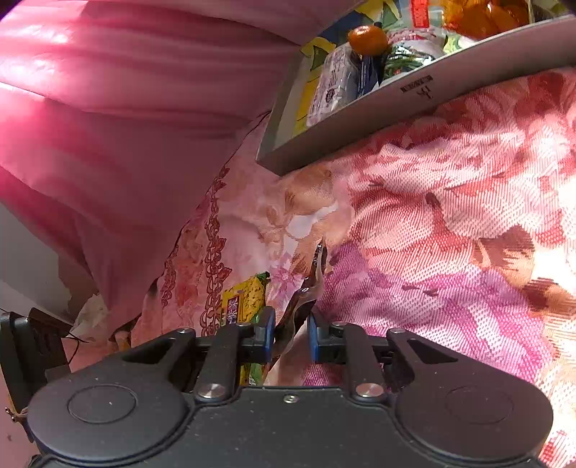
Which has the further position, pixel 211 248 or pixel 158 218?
pixel 158 218

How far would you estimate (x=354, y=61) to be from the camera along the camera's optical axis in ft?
0.718

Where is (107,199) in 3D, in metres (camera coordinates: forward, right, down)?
(0.556, -0.463, -0.124)

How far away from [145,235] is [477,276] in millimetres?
696

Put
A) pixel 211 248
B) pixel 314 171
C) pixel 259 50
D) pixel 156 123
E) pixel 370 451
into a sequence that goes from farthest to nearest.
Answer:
pixel 156 123 → pixel 259 50 → pixel 211 248 → pixel 314 171 → pixel 370 451

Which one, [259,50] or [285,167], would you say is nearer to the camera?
[285,167]

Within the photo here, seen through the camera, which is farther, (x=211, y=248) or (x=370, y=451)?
(x=211, y=248)

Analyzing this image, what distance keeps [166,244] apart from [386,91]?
0.550 m

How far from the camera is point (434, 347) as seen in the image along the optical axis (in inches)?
2.95

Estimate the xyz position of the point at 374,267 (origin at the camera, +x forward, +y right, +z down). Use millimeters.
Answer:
(147, 47, 10)

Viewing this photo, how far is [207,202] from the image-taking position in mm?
480

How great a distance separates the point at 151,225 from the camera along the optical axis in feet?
2.064

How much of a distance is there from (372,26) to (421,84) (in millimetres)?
96

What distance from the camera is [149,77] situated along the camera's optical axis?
426 millimetres

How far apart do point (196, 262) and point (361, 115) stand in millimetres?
318

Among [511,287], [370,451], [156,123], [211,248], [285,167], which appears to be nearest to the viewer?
[370,451]

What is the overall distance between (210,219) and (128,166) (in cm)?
36.2

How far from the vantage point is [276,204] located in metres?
0.262

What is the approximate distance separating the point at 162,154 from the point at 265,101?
0.916 feet

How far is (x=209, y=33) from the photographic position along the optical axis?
41.6 centimetres

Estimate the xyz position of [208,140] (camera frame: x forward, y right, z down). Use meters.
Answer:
(0.576, -0.193, -0.254)

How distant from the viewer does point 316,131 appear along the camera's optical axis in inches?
8.22

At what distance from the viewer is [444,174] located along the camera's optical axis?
0.131 m
